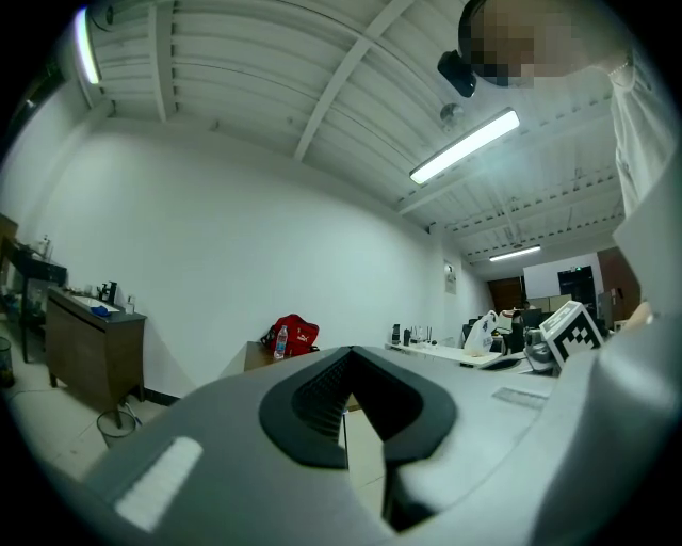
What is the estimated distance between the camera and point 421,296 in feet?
7.75

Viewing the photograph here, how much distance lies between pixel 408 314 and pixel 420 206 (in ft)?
5.66

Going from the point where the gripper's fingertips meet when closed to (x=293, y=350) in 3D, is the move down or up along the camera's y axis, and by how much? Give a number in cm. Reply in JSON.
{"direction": "down", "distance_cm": 50.8}

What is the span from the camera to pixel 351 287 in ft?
5.64

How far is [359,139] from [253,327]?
2.13m

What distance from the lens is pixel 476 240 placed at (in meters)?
3.04

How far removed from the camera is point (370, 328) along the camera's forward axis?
176.4cm

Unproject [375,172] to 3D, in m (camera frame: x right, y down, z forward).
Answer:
(0.407, -1.293, 1.889)

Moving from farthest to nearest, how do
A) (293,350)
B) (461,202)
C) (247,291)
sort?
1. (461,202)
2. (247,291)
3. (293,350)

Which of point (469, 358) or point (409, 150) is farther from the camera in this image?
point (409, 150)

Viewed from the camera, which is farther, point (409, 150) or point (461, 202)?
point (461, 202)

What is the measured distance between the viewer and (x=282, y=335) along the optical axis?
3.232 feet

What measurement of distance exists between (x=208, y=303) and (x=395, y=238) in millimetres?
2307

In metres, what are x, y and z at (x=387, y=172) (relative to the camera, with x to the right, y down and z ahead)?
(0.557, -1.286, 1.863)

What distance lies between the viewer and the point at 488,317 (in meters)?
1.17

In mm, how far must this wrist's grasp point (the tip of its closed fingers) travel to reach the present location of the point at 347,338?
1625

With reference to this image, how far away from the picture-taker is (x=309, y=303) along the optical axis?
1.46m

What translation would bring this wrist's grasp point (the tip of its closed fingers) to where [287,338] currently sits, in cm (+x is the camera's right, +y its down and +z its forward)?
(-42.2, 43.6, 97.1)

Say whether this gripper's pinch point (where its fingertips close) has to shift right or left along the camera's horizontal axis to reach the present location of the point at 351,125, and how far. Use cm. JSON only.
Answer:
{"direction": "right", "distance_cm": 6.1}

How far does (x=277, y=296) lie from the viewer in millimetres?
1322

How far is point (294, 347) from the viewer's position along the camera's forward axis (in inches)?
41.65

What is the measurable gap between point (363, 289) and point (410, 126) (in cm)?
182.6

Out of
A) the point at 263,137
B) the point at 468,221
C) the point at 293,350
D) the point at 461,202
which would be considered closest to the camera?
the point at 293,350

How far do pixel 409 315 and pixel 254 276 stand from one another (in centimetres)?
199.8

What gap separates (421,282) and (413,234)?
0.81m

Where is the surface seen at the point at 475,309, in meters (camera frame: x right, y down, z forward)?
(3.525, 1.038, 3.561)
